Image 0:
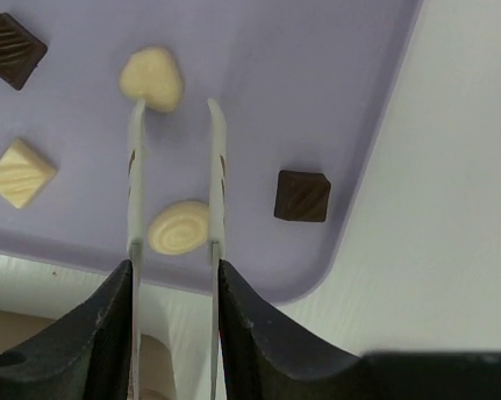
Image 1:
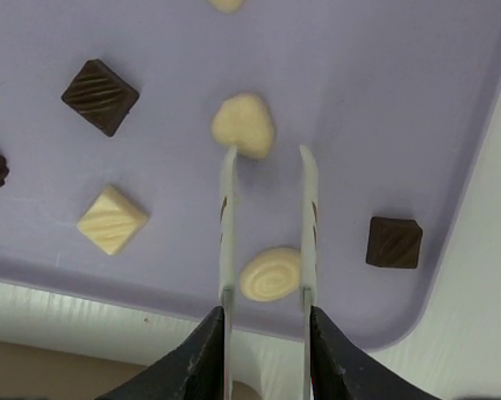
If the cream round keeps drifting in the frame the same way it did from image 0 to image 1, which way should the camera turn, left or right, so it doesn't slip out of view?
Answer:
right
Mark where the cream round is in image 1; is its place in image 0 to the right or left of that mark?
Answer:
left
